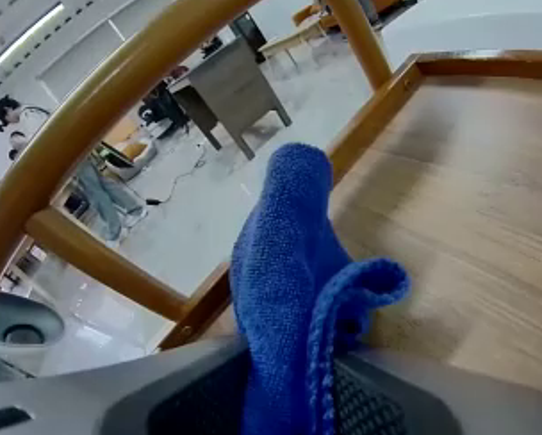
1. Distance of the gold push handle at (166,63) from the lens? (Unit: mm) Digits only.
123
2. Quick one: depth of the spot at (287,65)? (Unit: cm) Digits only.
357.8
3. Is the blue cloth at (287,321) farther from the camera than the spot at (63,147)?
No
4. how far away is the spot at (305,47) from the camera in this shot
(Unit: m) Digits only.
3.859
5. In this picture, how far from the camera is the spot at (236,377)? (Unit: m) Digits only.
0.086
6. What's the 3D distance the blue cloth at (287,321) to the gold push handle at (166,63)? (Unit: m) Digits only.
0.134
